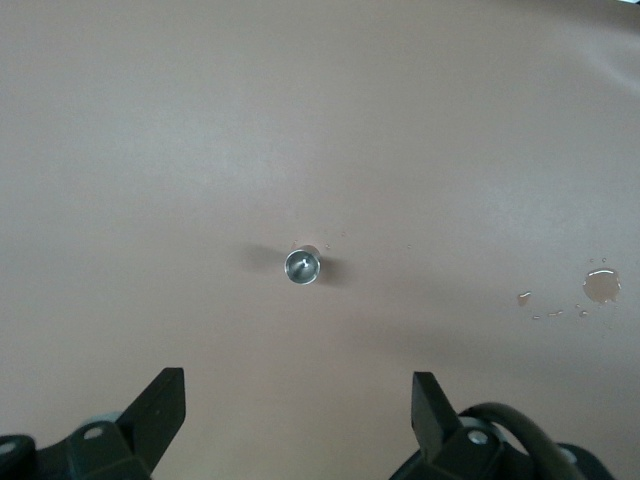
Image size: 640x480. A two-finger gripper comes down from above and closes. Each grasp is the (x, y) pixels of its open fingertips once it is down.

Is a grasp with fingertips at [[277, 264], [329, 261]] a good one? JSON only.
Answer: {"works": true}

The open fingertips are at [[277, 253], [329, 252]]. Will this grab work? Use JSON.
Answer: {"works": true}

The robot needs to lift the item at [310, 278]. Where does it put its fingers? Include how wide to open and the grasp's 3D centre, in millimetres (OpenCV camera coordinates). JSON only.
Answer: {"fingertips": [[281, 254], [325, 273]], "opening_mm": 69, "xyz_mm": [-28, 28, 564]}

